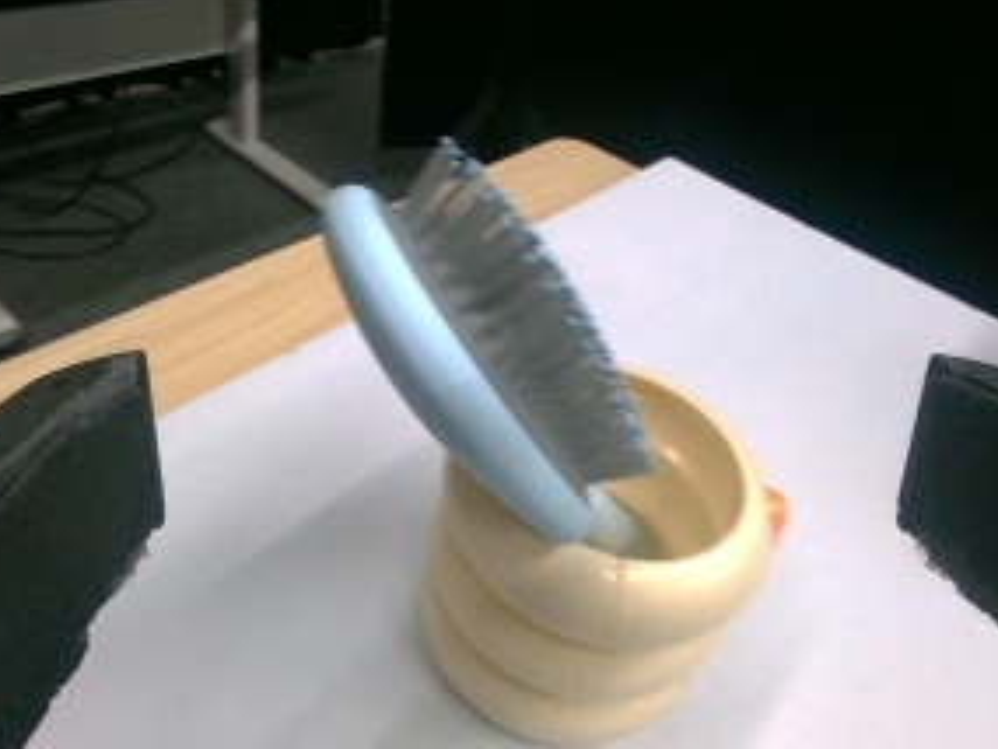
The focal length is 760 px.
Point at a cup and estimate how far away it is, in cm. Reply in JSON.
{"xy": [572, 631], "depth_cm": 21.1}
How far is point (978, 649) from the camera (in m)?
0.32
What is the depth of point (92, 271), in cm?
143.4
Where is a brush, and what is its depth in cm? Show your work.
Location: (481, 334)
Edges: (422, 417), (588, 312)
Span in pixels = √((588 - 422)² + (417 - 312)²) = 196 px
Actual span ≈ 3.7 cm
Depth = focal length × actual span / span in pixels = 760 × 3.7 / 196 = 14.3 cm
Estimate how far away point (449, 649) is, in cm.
25.5
